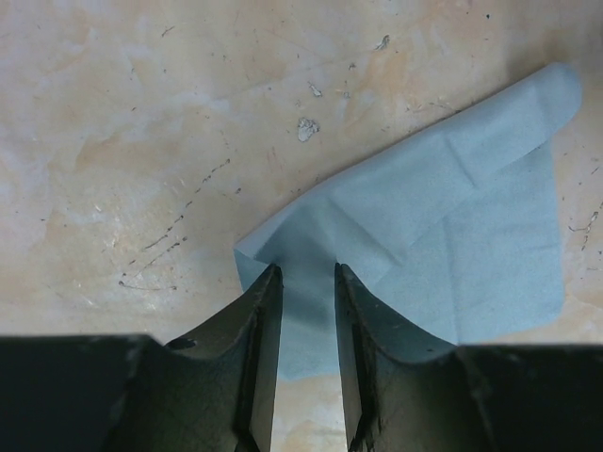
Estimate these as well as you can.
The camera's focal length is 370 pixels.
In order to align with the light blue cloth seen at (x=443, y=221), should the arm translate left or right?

Right.

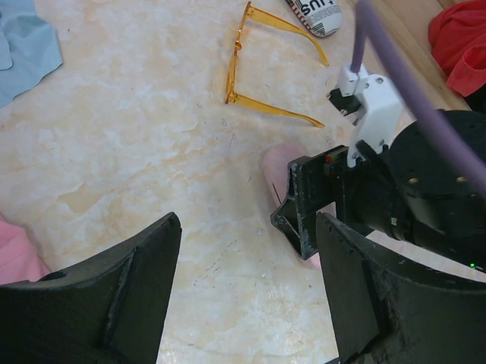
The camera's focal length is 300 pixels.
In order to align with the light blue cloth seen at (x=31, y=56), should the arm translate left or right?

Left.

